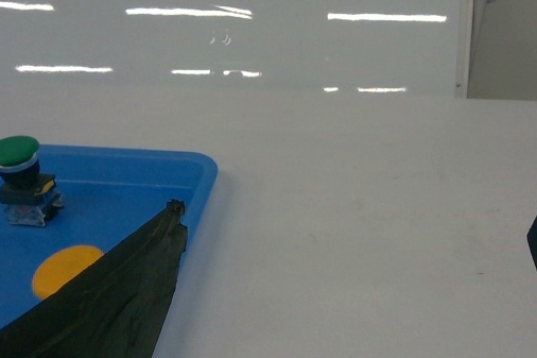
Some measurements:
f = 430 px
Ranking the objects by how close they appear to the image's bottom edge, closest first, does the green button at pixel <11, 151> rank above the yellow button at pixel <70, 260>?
No.
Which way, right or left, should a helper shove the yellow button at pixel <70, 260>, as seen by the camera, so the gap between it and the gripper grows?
Left.
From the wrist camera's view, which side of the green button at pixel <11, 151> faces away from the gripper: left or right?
Left.
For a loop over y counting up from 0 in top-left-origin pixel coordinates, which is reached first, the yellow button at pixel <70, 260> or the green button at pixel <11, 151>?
The green button.
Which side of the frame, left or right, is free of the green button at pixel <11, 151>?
Right.
